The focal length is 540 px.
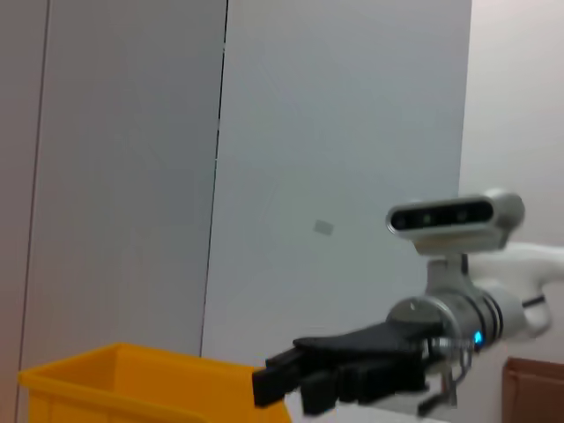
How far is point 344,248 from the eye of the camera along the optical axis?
0.869m

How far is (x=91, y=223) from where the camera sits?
2.061ft

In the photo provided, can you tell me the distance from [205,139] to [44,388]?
1.722ft

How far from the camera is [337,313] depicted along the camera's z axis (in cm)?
86.8

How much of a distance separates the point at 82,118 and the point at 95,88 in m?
0.043

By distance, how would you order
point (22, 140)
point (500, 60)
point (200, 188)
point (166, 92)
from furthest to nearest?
point (500, 60), point (200, 188), point (166, 92), point (22, 140)

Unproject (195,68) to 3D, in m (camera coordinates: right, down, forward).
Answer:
(-0.127, -0.229, 0.846)

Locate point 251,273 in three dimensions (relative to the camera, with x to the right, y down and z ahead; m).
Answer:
(-0.042, 0.102, 0.916)

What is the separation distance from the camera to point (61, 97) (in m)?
0.571

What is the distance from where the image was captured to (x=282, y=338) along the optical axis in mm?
896

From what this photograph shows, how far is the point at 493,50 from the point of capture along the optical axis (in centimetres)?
206.8

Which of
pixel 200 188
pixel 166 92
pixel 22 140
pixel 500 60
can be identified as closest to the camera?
pixel 22 140

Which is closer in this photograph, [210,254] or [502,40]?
[210,254]

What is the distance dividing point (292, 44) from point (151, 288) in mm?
462

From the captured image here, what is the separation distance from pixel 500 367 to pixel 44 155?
2.526 meters

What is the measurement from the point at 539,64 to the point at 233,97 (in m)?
1.551

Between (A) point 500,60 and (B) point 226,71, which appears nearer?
(B) point 226,71

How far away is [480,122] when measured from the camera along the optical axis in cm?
208.3

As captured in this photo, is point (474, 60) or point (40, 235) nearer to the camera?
point (40, 235)

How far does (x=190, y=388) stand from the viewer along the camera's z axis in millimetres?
547

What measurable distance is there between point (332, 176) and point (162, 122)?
0.939 ft

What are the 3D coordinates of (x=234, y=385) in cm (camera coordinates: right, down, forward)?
(-4.1, 17.0, 53.2)

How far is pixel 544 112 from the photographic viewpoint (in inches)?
78.96
